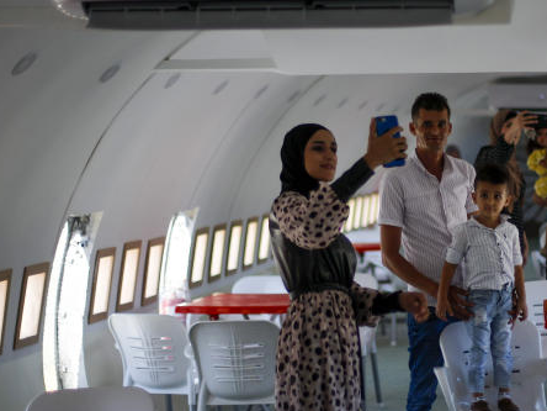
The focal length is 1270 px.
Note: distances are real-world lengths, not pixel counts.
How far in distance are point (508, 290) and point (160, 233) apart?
656 cm

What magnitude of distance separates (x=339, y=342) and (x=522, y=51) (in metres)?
4.54

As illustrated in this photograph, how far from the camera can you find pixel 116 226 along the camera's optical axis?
11.8 meters

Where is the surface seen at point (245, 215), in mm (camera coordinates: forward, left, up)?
(16630, 355, -129)

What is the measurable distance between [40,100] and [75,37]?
1.97ft

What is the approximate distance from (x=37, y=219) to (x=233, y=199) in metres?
6.23

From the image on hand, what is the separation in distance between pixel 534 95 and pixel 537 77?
2.16ft

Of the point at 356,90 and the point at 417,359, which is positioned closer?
the point at 417,359

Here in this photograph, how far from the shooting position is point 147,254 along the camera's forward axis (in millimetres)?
12786

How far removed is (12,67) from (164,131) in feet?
13.3

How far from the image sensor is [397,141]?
5553mm

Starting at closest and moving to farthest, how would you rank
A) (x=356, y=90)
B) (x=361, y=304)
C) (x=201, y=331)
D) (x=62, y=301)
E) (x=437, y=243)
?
(x=361, y=304) → (x=437, y=243) → (x=201, y=331) → (x=62, y=301) → (x=356, y=90)

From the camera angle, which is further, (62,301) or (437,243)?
(62,301)

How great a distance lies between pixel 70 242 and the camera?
11.0 metres

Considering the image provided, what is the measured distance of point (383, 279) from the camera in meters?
18.2

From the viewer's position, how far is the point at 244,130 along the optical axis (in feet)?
48.4

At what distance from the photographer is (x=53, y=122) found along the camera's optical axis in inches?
367

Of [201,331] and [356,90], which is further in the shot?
[356,90]

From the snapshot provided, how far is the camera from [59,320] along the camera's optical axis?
1082cm

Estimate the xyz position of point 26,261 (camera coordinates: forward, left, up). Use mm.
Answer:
(9776, 1847, -419)

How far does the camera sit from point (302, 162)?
5577 mm

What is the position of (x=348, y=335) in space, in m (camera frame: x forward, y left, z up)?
(5.58, -0.33, -0.57)

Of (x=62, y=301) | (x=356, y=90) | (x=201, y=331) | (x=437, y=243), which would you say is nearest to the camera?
(x=437, y=243)
